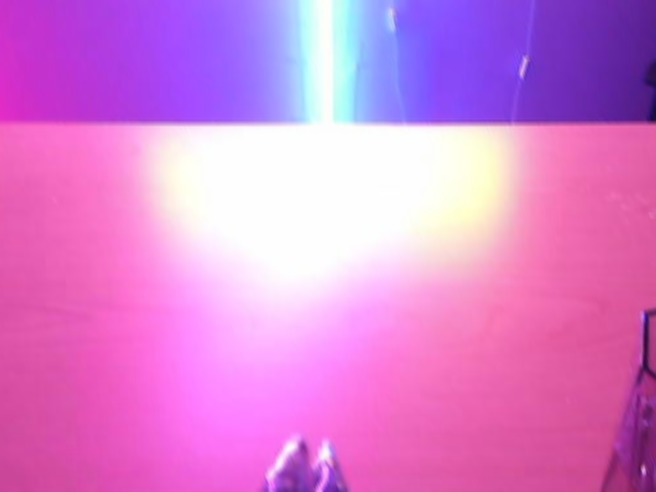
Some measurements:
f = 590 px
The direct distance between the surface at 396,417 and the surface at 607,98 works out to 178.9cm.
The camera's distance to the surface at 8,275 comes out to 43.8cm.
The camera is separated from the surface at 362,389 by 32.6cm.
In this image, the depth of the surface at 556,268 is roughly 42.3cm.
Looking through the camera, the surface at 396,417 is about 30.8cm away.
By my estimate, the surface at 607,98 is 179.0cm from the camera.
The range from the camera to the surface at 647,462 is 17.1cm.
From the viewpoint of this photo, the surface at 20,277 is 43.4cm away.
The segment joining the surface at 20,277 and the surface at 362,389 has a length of 26.4cm.
